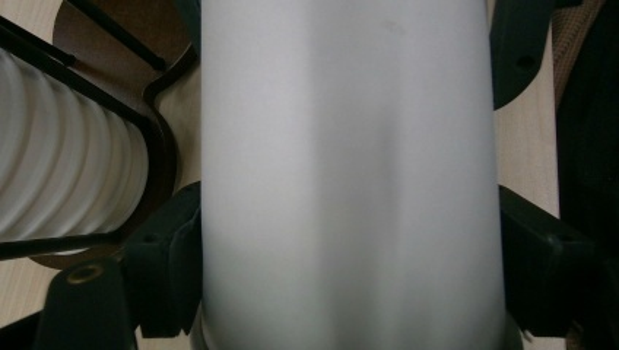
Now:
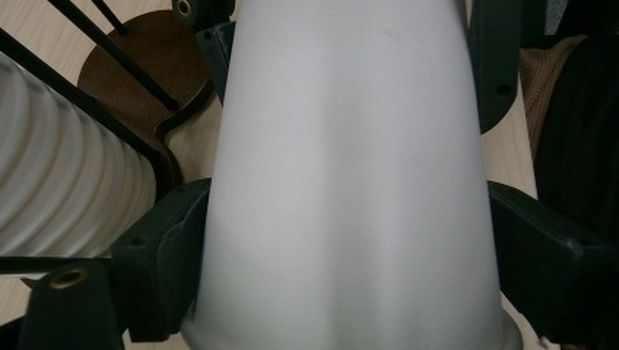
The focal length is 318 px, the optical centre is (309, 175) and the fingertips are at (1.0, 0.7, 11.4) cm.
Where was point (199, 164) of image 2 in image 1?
[193, 130]
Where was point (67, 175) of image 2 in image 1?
[46, 154]
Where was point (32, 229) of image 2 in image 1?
[16, 214]
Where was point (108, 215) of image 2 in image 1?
[99, 189]
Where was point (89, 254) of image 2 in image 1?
[84, 230]
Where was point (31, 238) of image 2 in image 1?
[17, 222]
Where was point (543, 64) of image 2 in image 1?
[578, 9]
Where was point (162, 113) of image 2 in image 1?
[149, 73]
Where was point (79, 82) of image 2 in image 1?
[54, 36]
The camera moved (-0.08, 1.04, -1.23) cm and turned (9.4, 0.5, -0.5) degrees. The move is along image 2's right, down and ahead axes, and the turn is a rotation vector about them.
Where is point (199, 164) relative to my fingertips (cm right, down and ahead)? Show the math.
In image 1: (193, 130)
Lens distortion: small
With the camera's turn undone = (193, 130) rotated by (-9.4, -0.5, 0.5) degrees = (191, 181)
Parallax in y = 181 - 164 = 17 px
Pixels from centre = 181 - 175 = 6 px
Depth = (focal length × move down - pixels from centre × move ahead) / parallax = (318 × 1.04 - 6 × (-1.23)) / 17 = (330.72 - (-7.38)) / 17 = 338.1 / 17 = 19.9 cm
Right of the camera = (x - centre x) × depth / focal length = (199 - 309) × 19.9 / 318 = -6.9 cm
Down from the camera = (y - centre y) × depth / focal length = (164 - 175) × 19.9 / 318 = -0.7 cm
From the fingertips = (right, down, depth) - fingertips = (-6.9, -0.7, 19.9) - (1.0, 0.7, 11.4) = (-7.9, -1.4, 8.5) cm
Between the fingers? no
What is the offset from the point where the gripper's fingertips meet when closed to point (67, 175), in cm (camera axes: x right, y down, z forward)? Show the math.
In image 1: (46, 154)
Lens distortion: small
With the camera's turn undone = (46, 154) rotated by (-9.4, -0.5, 0.5) degrees = (41, 204)
Parallax in y = 204 - 175 = 29 px
Pixels from centre = 204 - 175 = 29 px
Depth = (focal length × move down - pixels from centre × move ahead) / parallax = (318 × 1.04 - 29 × (-1.23)) / 29 = (330.72 - (-35.67)) / 29 = 366.39 / 29 = 12.6 cm
Right of the camera = (x - centre x) × depth / focal length = (67 - 309) × 12.6 / 318 = -9.6 cm
Down from the camera = (y - centre y) × depth / focal length = (175 - 175) × 12.6 / 318 = 0.0 cm
From the fingertips = (right, down, depth) - fingertips = (-9.6, 0.0, 12.6) - (1.0, 0.7, 11.4) = (-10.6, -0.7, 1.2) cm
Between the fingers? no
